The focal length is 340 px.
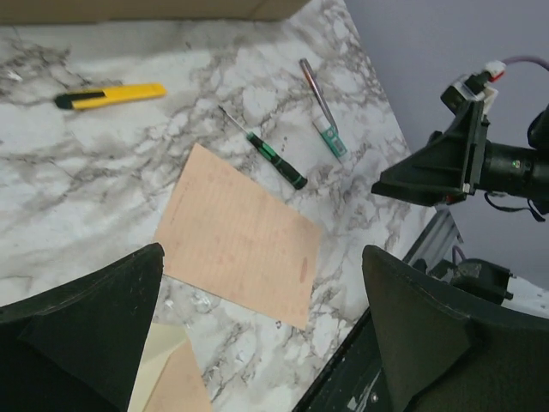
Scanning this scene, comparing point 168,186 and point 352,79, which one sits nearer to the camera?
point 168,186

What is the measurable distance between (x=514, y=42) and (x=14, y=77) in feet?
2.384

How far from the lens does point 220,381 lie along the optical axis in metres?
0.318

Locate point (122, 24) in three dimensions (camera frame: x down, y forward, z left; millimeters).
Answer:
(-189, 339, 158)

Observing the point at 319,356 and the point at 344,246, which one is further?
the point at 344,246

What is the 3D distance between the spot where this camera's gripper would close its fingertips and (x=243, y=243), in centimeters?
22.8

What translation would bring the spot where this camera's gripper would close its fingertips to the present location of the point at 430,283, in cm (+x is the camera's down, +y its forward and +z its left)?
(0.3, -5.2, -5.1)

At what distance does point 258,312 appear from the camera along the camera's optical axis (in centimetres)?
36.6

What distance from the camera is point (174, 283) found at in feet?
1.020

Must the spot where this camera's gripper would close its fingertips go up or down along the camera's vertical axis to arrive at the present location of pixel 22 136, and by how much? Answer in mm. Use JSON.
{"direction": "up", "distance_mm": 76}

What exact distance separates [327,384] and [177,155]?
322 millimetres

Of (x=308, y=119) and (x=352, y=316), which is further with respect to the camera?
(x=308, y=119)

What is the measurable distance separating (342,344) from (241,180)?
0.831 ft

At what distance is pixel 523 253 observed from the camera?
715 mm

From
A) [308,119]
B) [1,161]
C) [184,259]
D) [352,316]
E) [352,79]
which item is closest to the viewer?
[1,161]

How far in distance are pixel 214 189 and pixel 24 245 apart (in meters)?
0.177

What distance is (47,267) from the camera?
0.815 feet

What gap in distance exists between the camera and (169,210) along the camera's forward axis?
1.067 feet

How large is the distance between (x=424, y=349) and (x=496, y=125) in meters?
0.712

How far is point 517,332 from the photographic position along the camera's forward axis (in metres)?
0.053

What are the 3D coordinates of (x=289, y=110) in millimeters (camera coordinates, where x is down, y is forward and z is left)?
(-145, 488, -18)

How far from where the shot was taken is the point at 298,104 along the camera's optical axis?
504 mm

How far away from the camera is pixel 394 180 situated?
0.361 metres

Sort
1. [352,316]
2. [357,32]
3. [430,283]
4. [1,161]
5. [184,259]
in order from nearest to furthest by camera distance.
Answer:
[430,283]
[1,161]
[184,259]
[352,316]
[357,32]

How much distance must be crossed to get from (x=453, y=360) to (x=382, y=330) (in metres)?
0.049

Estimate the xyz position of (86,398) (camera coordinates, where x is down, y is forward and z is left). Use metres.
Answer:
(0.050, 0.088, 0.051)

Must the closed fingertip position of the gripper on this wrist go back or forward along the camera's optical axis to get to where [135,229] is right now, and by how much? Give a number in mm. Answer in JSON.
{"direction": "forward", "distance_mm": 149}
